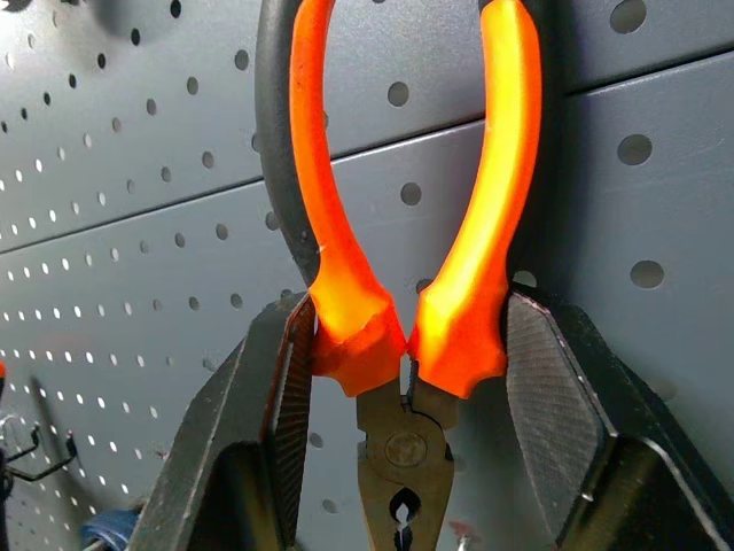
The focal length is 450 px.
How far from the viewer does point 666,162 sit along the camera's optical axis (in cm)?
8.6

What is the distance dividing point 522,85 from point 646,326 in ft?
0.181

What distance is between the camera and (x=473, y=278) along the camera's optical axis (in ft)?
0.272

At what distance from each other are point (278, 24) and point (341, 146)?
0.167 feet

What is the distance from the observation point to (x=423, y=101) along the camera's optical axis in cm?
10.7

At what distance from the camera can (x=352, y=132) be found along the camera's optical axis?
0.394 ft

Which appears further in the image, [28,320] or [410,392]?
[28,320]

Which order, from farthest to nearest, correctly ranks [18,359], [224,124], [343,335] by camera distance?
[18,359]
[224,124]
[343,335]

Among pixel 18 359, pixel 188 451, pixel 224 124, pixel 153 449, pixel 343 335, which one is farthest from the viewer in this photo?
pixel 18 359

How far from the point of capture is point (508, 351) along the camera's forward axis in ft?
0.291

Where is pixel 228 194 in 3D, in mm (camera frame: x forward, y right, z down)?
(149, -44, -26)

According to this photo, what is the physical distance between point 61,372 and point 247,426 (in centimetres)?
23.7

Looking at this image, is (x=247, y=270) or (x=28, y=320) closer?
(x=247, y=270)

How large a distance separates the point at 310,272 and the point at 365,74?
61 millimetres

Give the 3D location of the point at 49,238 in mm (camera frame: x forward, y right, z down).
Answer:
(221, -153, -18)

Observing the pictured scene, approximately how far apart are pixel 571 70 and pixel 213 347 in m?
0.143

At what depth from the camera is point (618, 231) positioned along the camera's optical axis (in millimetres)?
91

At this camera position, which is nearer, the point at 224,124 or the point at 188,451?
the point at 188,451

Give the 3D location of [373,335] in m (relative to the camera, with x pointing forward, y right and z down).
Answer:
(0.084, 0.002, 0.011)

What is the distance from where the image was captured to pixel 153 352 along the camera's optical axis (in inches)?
7.57

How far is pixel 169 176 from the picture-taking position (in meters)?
0.165

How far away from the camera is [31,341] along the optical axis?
25.6cm

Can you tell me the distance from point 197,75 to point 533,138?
0.366 feet
